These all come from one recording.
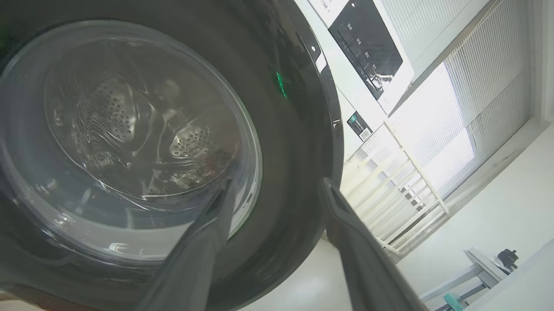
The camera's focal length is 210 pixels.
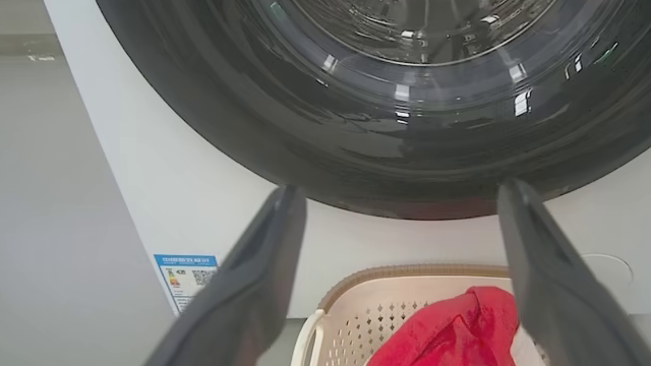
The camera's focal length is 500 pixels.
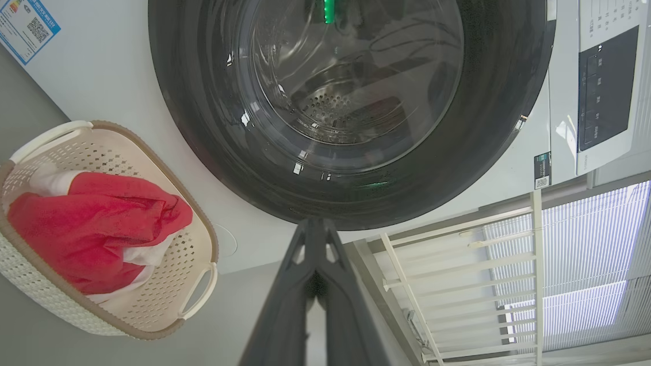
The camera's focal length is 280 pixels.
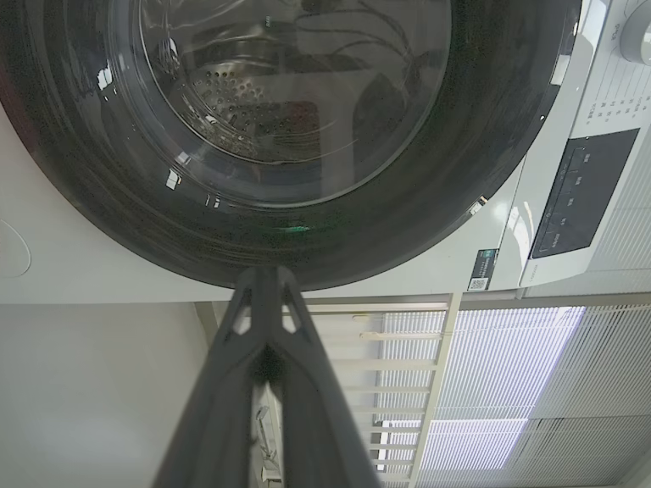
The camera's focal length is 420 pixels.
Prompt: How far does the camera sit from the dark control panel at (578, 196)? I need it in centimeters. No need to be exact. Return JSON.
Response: {"answer_cm": 48}

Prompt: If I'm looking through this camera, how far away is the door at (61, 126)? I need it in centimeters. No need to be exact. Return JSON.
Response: {"answer_cm": 34}

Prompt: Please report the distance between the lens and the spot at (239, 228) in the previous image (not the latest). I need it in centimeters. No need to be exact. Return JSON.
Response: {"answer_cm": 56}

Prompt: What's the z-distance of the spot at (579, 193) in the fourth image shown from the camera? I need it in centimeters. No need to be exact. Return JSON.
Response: {"answer_cm": 48}

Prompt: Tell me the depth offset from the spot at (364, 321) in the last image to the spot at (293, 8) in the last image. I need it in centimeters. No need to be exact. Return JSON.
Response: {"answer_cm": -140}

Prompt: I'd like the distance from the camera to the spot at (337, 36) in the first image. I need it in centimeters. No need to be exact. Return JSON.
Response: {"answer_cm": 29}

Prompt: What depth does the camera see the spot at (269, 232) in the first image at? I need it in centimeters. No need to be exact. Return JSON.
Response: {"answer_cm": 29}

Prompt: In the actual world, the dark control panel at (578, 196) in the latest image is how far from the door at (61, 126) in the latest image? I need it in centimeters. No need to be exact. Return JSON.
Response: {"answer_cm": 54}

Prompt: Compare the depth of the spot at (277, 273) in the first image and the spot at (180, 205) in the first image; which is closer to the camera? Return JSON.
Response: {"answer": "spot at (277, 273) in the first image"}

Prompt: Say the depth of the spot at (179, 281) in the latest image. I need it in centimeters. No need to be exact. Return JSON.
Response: {"answer_cm": 52}

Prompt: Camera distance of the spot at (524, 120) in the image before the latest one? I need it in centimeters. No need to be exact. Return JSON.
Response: {"answer_cm": 36}

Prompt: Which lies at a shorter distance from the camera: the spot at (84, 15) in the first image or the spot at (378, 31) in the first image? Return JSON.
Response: {"answer": "spot at (84, 15) in the first image"}

